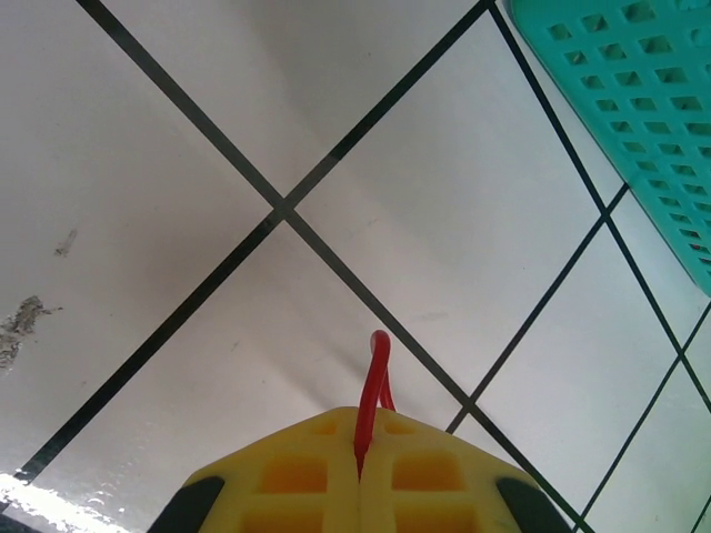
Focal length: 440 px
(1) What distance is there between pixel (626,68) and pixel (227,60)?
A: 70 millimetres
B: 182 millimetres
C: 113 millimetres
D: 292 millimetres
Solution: C
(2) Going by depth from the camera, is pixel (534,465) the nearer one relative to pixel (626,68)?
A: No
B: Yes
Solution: A
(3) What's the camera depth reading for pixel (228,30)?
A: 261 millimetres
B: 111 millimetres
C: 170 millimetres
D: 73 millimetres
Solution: B
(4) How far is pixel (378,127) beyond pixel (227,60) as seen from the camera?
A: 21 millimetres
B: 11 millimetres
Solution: A
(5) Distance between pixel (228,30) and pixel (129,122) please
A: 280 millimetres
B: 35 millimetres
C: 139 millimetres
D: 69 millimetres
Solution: B
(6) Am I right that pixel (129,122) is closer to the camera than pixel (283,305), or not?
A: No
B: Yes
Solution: B
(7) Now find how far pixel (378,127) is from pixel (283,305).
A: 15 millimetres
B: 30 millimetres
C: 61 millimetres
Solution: C
